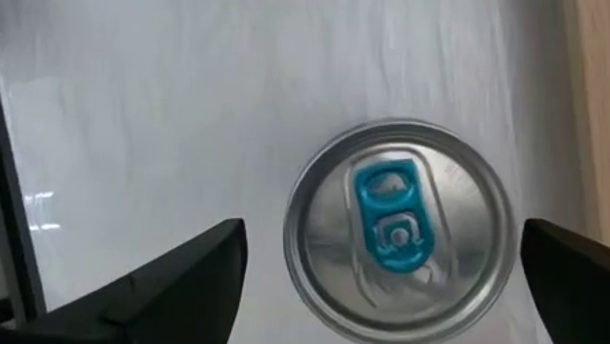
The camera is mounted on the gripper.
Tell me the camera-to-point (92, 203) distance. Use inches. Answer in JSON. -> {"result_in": 9.9}
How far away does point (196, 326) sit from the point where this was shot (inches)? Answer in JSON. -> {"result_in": 3.1}
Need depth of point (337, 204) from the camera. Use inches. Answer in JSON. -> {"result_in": 3.9}
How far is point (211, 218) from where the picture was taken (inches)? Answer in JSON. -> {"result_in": 9.6}
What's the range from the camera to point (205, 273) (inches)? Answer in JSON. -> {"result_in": 3.2}
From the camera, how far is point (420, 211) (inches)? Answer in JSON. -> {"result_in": 3.8}
